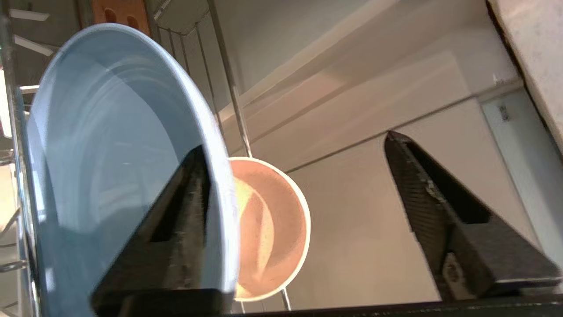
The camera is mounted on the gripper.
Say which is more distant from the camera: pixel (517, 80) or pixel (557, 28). Pixel (517, 80).
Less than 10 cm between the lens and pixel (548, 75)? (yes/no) No.
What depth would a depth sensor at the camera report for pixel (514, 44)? ~22.6 cm.
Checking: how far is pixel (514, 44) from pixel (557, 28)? ~2.5 cm.
